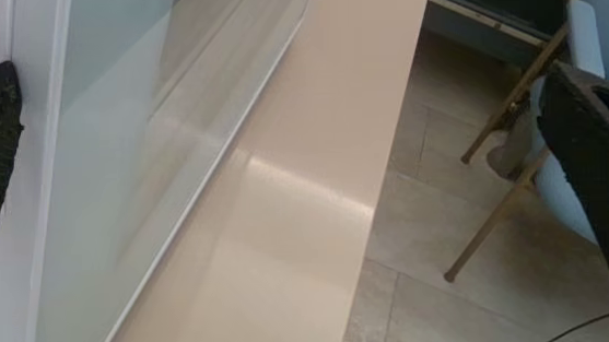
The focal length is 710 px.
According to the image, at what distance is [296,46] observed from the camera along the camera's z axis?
0.540 m

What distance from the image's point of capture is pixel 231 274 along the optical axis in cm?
37.4

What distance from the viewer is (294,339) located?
362 millimetres

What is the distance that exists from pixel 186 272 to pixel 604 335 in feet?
6.032

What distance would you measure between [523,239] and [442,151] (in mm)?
347

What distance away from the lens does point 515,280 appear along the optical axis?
1981 millimetres

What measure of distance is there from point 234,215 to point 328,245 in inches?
2.20

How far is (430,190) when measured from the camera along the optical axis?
210.2 centimetres

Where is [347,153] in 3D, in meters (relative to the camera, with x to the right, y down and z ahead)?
(0.025, -0.012, 0.472)

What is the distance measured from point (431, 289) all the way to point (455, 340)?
0.140 m

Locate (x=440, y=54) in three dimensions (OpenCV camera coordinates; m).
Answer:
(0.475, -0.425, 2.608)

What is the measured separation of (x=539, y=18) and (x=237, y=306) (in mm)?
2319

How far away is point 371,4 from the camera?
61.8cm

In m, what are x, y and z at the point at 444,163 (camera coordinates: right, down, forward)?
(0.407, -0.027, 2.198)

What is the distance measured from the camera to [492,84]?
8.515 feet

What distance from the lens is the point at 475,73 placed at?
2.601m

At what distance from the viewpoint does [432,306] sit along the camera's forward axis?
181.7cm
